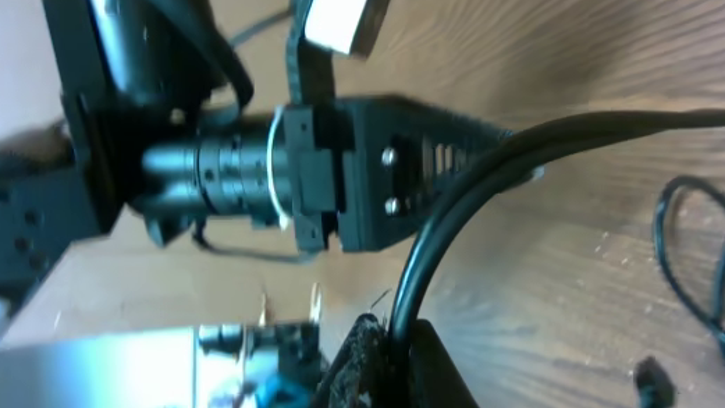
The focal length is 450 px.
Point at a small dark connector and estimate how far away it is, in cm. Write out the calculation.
Position in the image: (649, 375)
Edge pixels: (638, 392), (675, 391)
Size in the image = √((675 − 638)² + (392 − 391)²) = 37 px
Physical size ≈ 2.0 cm
Distance from the camera = focal length × physical size ÷ size in the image = 450 × 2.0 ÷ 37 = 24.3 cm
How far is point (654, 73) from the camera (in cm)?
25.1
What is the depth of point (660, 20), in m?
0.25
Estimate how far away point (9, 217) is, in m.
0.19
